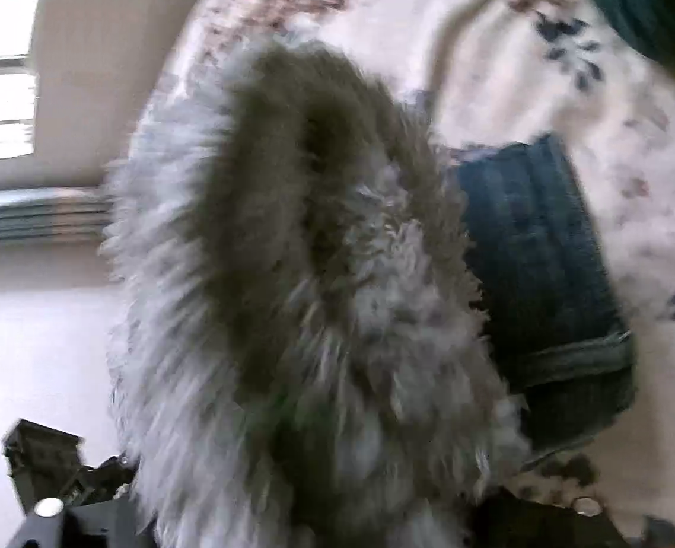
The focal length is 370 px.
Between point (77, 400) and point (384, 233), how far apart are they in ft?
6.236

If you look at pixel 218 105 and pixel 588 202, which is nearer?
pixel 218 105

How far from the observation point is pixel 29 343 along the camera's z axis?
130.6 cm

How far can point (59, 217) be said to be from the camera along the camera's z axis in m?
1.327

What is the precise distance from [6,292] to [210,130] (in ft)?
6.724

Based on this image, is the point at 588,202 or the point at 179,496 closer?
the point at 179,496

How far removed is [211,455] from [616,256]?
203mm

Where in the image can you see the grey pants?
(301, 305)

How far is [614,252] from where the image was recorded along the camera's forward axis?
0.505 ft

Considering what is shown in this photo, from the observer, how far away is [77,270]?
1.533m

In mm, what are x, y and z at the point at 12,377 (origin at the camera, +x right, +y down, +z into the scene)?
(-1555, 434, 1166)

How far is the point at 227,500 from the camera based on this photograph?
46mm

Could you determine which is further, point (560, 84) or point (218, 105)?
point (560, 84)

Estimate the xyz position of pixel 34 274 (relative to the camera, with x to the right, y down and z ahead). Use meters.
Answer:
(-1.483, -0.054, 1.337)

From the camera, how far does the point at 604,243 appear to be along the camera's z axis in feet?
0.523

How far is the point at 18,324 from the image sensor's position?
1.298 m

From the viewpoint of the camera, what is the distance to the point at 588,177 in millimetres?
160

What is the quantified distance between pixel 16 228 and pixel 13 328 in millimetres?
511
